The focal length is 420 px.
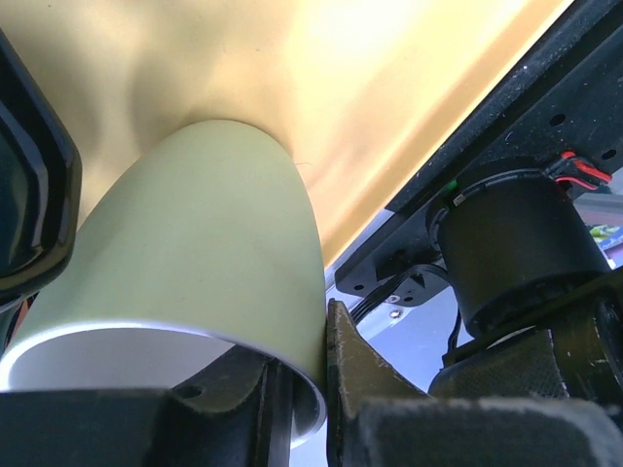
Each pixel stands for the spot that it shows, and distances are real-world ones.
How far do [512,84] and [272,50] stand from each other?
0.095 metres

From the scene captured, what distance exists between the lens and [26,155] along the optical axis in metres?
0.092

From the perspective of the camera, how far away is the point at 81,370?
13.0 centimetres

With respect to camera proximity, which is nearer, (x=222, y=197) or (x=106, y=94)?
(x=222, y=197)

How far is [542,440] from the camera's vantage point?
30mm

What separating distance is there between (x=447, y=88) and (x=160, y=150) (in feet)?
0.353

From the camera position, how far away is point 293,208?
13.7cm

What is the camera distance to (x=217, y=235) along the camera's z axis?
0.111 m

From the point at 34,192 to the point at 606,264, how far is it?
18.2cm

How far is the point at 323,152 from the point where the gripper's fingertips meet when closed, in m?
0.068

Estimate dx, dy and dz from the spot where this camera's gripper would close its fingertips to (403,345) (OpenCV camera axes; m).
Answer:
(0.078, 0.070, 0.202)

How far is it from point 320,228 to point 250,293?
121 millimetres

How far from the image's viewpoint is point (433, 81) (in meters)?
0.156

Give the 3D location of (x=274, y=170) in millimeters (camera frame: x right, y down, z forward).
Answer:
(-12, -21, 144)

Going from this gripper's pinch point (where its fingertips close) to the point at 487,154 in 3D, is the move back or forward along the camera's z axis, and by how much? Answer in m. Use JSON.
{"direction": "forward", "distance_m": 0.031}

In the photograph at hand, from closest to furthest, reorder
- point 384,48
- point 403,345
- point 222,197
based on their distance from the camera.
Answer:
point 222,197 → point 384,48 → point 403,345

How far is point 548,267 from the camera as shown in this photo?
0.491 feet

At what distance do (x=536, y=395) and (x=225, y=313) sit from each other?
9.4 centimetres

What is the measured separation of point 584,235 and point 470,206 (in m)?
0.046

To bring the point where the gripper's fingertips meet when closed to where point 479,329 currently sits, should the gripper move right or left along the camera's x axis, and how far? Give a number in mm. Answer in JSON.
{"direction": "right", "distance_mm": 70}

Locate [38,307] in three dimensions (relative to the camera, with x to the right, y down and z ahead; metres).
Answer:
(-0.064, 0.018, 0.102)

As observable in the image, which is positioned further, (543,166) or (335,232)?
(335,232)

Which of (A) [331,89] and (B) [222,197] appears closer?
(B) [222,197]

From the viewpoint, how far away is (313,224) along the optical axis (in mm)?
148

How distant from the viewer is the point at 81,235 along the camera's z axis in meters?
0.118

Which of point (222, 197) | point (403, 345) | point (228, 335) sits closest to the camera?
point (228, 335)

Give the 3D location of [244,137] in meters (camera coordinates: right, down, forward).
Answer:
(-0.024, -0.034, 0.151)
